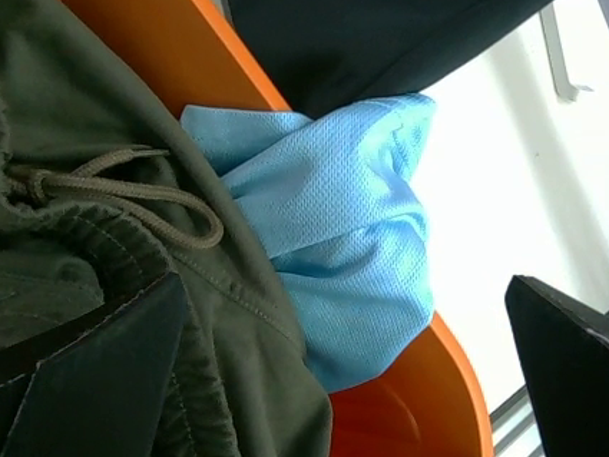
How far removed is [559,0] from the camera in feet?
1.987

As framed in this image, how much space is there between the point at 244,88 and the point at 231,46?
0.017 meters

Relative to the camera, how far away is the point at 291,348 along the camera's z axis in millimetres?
243

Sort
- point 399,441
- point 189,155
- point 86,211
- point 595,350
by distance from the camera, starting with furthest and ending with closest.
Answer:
point 399,441 > point 189,155 > point 86,211 > point 595,350

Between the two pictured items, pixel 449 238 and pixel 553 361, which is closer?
pixel 553 361

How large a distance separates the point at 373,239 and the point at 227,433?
9.3cm

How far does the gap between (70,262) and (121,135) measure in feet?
0.193

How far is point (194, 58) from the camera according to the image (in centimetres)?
23.5

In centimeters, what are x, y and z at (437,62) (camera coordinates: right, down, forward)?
(5.8, -7.2, 23.6)

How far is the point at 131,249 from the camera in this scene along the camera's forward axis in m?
0.213

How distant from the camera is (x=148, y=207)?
0.228m

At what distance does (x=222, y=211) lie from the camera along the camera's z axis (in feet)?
0.778

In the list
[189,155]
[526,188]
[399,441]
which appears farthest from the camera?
[526,188]

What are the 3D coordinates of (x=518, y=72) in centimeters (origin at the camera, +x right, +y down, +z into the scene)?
(22.7, -16.6, 57.1)

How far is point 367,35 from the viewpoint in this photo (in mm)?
266

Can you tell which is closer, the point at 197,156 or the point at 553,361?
the point at 553,361

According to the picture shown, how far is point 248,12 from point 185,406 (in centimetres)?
26.7

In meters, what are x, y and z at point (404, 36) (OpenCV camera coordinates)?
(0.045, -0.087, 0.246)

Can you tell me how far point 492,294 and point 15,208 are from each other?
41.1 centimetres

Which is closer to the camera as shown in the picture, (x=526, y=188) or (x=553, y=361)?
(x=553, y=361)

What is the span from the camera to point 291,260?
0.246m

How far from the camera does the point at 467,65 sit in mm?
535

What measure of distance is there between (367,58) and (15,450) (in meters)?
0.227
